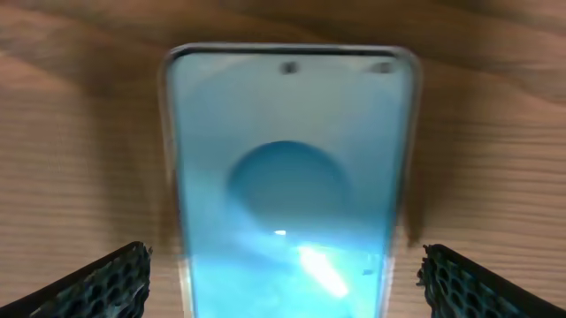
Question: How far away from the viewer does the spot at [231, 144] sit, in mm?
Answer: 83

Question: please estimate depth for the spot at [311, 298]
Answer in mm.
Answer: 100

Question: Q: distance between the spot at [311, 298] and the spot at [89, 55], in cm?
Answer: 10.5

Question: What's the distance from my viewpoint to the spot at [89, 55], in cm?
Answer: 8.3

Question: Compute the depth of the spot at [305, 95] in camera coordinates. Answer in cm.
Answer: 7.9

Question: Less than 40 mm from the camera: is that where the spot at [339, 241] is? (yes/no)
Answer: No.

